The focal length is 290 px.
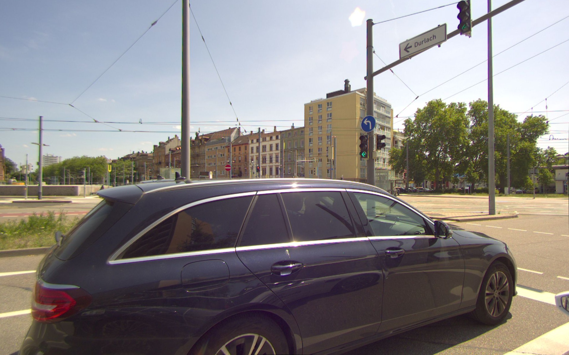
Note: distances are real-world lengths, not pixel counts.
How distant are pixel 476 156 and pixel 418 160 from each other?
12.9 meters

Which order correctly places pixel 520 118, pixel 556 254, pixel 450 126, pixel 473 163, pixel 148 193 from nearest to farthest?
pixel 148 193, pixel 556 254, pixel 450 126, pixel 473 163, pixel 520 118

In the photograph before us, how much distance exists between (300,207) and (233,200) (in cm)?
144

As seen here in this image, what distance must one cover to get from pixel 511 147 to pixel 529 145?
4.69 meters

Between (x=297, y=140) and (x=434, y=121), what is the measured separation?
34430 millimetres

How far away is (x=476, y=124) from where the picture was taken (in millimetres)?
64780

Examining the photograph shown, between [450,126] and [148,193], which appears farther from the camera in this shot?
[450,126]

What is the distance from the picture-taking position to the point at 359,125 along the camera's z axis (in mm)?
10872

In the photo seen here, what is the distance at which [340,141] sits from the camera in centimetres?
7042

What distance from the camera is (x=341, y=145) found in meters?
70.1

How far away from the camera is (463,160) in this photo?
62.3 metres

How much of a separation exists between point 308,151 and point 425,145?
91.8ft

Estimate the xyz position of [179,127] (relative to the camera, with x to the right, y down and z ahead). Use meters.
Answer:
(-3.25, -1.53, 8.88)

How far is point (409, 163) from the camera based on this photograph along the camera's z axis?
62900 mm

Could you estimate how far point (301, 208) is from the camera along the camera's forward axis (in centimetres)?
327

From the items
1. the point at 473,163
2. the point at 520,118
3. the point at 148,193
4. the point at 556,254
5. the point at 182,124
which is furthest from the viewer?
the point at 520,118

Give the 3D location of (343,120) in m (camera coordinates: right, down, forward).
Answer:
(13.69, -13.51, 69.67)

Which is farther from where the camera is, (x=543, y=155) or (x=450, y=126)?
(x=543, y=155)

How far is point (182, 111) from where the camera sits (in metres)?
8.87

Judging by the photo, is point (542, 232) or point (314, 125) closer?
point (542, 232)

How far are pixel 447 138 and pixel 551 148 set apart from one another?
2498 cm

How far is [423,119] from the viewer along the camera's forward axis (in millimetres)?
68509

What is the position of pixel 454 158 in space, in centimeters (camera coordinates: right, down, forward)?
(4039, -490, 7031)
